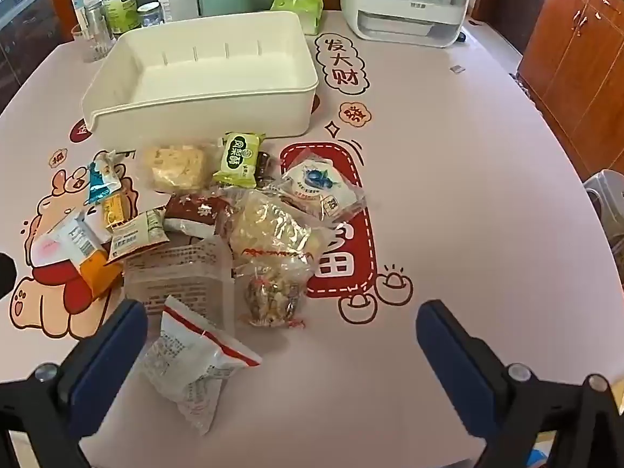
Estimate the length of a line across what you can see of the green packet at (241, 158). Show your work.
True size ≈ 4.0 cm
Edges: (221, 155), (256, 161)
Size in the image = √((256 − 221)² + (161 − 155)²) = 36 px
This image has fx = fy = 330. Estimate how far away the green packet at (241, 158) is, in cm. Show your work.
Distance = focal length × true size / size in the image = 330 × 4.0 / 36 = 36.7 cm
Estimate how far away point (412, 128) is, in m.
0.443
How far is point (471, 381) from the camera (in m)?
0.067
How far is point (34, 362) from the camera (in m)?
0.256
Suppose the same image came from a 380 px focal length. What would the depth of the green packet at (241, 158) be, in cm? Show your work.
Distance = focal length × true size / size in the image = 380 × 4.0 / 36 = 42.2 cm
